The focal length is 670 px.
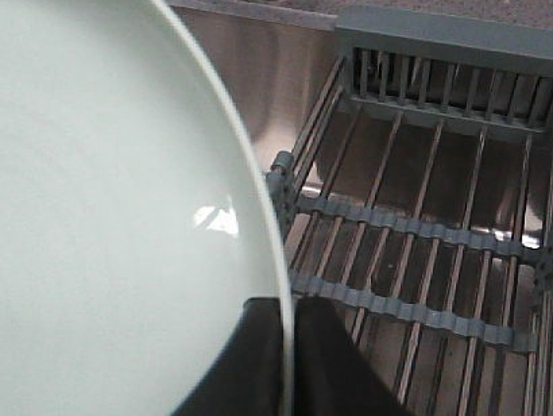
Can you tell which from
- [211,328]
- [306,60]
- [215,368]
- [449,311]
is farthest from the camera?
[306,60]

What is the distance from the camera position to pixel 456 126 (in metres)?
0.55

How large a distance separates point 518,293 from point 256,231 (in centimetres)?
34.1

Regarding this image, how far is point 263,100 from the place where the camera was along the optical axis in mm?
624

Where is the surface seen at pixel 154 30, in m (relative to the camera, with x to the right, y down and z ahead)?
(-0.027, -0.039, 0.147)

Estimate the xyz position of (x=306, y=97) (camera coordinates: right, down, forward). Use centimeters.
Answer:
(2.8, -9.9, 60.1)

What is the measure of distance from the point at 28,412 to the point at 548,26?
1.594ft

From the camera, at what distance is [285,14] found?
22.00 inches

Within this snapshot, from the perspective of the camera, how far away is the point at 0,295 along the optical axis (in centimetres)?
16.1

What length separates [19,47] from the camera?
0.16m

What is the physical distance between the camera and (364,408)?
8.3 cm

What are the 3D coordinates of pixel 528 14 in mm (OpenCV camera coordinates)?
(201, -154, 530)

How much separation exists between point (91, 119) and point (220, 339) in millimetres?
59

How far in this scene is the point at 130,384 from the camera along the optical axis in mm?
151

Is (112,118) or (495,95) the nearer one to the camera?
(112,118)

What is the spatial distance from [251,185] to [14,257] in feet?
0.20

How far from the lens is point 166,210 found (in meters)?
0.15

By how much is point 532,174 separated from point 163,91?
41.9cm

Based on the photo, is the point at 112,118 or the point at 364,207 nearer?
the point at 112,118

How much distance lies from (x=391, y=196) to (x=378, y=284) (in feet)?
0.27

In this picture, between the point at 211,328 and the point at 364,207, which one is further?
the point at 364,207

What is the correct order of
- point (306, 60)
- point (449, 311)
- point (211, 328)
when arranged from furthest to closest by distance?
point (306, 60), point (449, 311), point (211, 328)

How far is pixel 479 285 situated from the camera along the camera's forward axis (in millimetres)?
438
